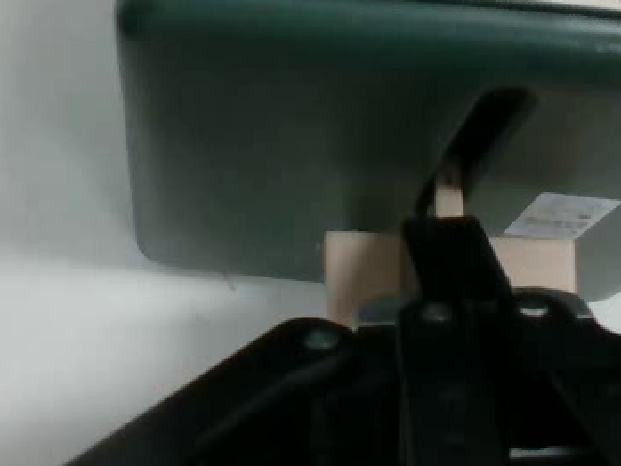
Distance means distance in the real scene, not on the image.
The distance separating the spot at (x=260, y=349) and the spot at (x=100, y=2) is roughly 0.226 metres.
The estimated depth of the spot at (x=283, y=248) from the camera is 0.281 metres.
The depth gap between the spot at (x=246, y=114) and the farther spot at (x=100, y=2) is 0.145 metres.
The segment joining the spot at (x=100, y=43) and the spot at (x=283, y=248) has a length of 0.105 metres.
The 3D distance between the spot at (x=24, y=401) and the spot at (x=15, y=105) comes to 0.090 metres.
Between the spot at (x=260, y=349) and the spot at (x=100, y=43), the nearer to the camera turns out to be the spot at (x=260, y=349).
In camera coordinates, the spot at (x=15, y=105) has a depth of 0.329 metres.
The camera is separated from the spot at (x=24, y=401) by 0.305 metres.
